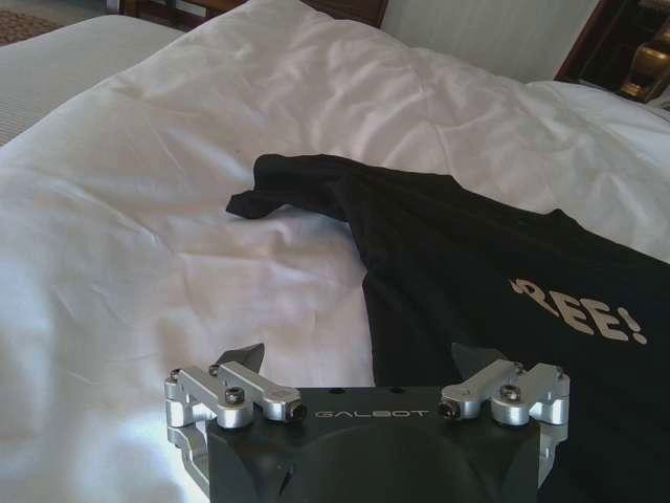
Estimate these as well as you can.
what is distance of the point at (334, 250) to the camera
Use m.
0.378 meters
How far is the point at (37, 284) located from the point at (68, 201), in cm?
7.0 centimeters
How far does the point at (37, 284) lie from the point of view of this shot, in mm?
235 millimeters
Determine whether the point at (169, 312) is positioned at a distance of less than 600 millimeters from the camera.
yes
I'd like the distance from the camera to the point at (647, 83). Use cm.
212.4 centimeters
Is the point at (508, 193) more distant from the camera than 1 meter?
no
